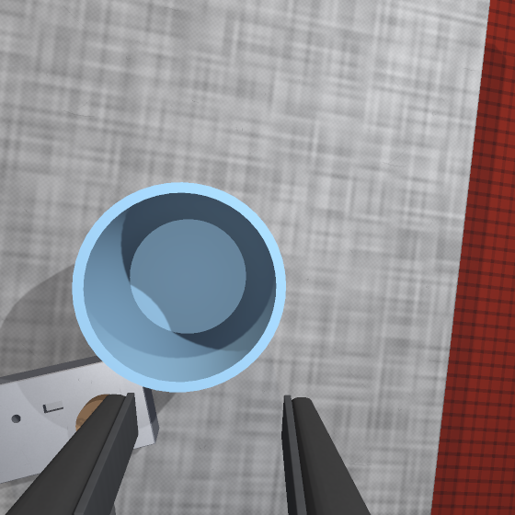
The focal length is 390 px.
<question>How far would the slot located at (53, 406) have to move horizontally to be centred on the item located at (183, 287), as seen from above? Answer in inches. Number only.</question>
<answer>4</answer>
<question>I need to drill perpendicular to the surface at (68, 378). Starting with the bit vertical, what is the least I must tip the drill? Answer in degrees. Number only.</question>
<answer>0</answer>
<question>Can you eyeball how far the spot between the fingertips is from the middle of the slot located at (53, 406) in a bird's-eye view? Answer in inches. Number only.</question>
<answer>3</answer>
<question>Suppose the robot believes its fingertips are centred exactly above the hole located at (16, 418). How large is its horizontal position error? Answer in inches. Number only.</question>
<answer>4</answer>
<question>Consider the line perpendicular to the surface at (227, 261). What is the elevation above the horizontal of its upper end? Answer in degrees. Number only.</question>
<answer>90</answer>
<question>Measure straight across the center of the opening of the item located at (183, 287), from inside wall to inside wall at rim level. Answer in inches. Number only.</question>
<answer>3</answer>
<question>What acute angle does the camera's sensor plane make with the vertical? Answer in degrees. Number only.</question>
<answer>82</answer>
